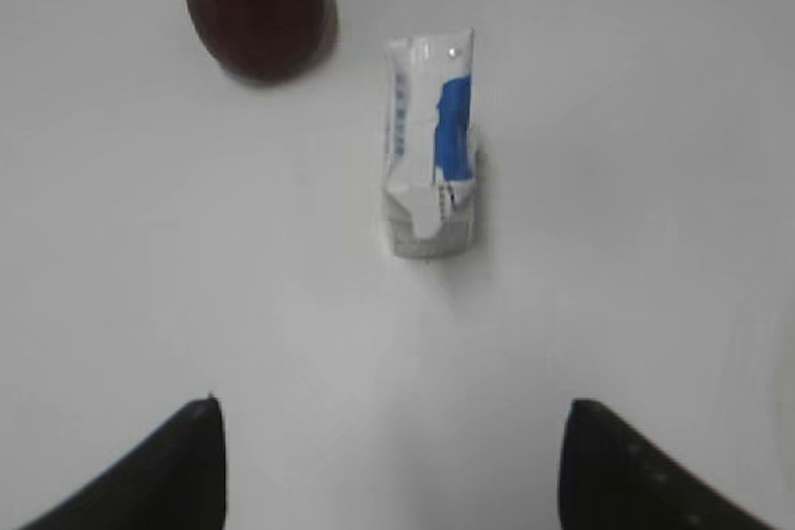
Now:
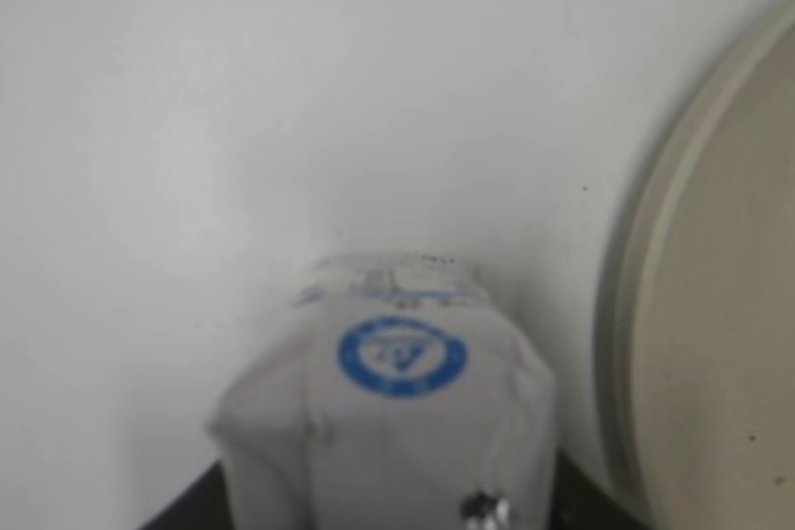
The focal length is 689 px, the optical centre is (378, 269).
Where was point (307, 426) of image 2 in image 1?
moved
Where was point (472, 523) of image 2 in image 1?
moved
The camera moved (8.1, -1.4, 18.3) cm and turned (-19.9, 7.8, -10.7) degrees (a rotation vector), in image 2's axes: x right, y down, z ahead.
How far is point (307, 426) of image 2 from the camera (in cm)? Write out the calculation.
Match in image 1: it moved, so can't triangulate
Depth ≈ 7.0 cm
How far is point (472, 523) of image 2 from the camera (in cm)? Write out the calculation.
Match in image 1: it moved, so can't triangulate
Depth ≈ 6.7 cm
